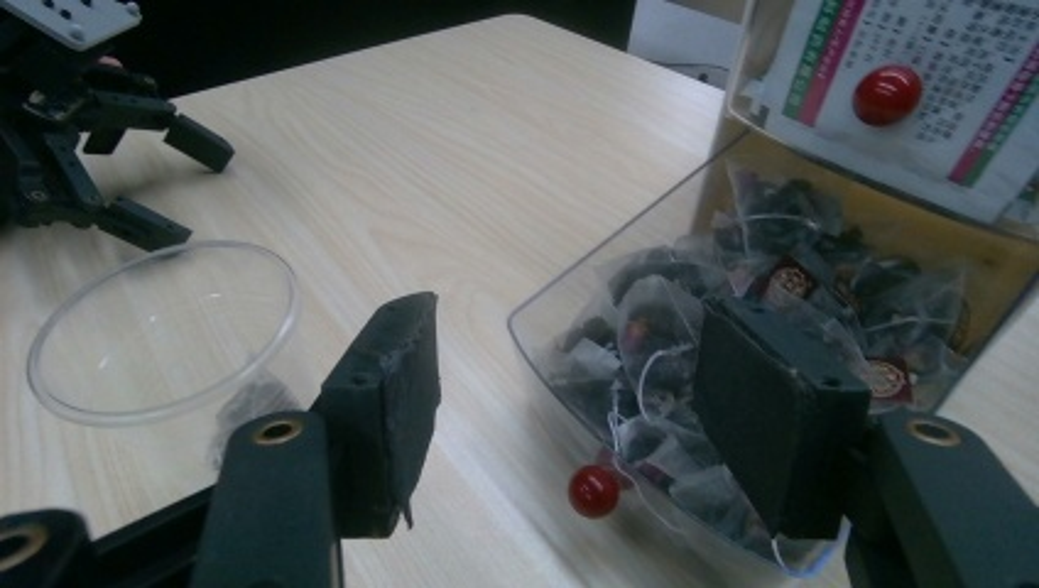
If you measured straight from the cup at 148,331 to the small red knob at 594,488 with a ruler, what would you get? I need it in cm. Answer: 15.8 cm
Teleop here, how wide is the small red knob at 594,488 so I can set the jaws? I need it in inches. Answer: 0.7 in
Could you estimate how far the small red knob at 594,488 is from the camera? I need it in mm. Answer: 175 mm
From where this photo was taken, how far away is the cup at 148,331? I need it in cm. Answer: 17.8 cm
